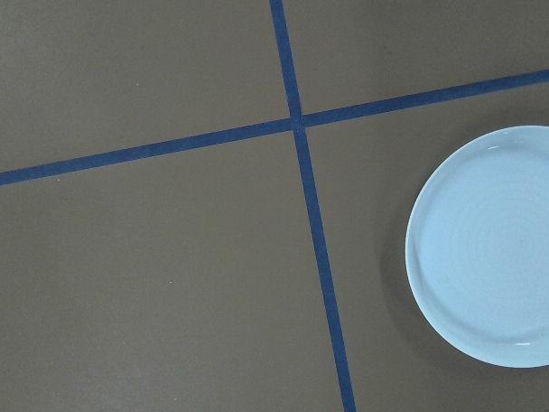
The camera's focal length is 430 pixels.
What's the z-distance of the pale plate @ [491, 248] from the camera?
34.1 cm.

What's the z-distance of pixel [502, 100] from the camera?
33.8 cm.

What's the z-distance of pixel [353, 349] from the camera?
35.0 cm.

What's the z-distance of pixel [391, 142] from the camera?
34.2 cm.

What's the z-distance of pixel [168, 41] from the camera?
34.0 cm.

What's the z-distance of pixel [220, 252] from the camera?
34.8 cm.

